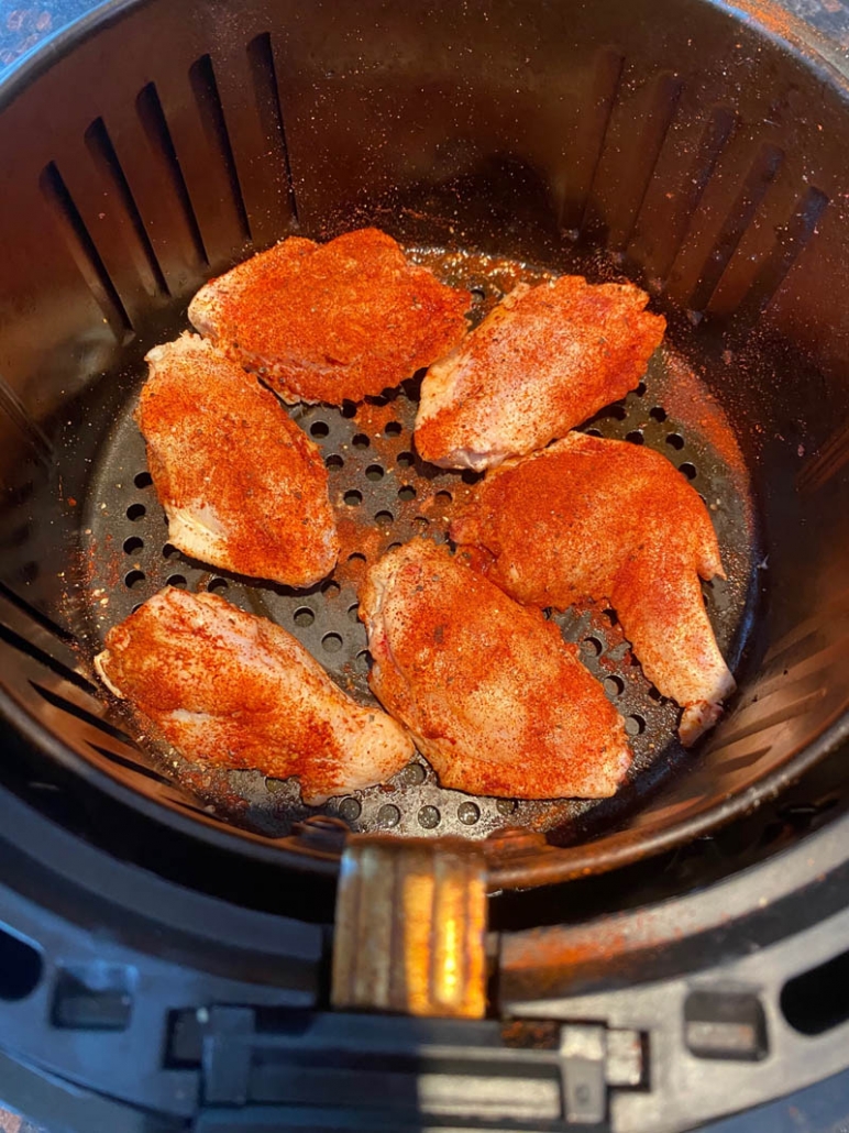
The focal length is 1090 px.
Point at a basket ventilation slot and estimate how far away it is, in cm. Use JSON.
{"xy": [271, 107], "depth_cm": 30.9}
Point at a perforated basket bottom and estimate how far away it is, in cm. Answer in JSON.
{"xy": [385, 523], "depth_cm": 32.5}
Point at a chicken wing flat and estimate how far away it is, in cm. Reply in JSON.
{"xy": [246, 695], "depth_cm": 28.7}
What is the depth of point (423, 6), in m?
0.29
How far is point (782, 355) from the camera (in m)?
0.31
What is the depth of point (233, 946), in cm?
20.8
